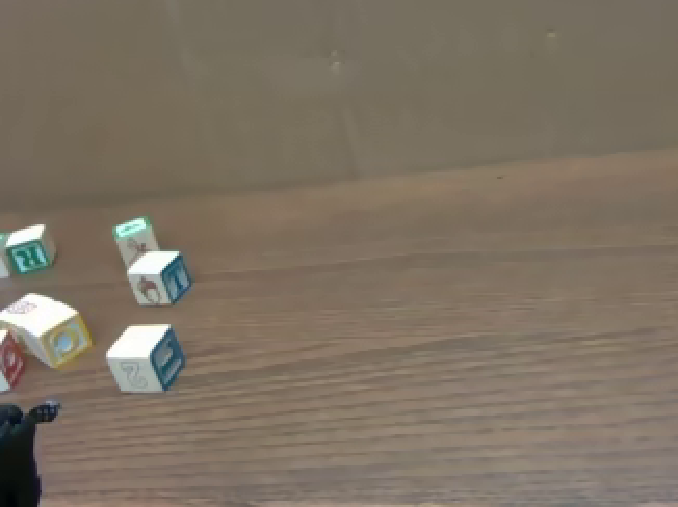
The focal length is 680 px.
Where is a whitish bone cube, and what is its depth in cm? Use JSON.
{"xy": [148, 362], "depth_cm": 40.1}
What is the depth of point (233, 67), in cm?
62.5
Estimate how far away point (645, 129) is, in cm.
58.2
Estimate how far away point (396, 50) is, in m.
0.588
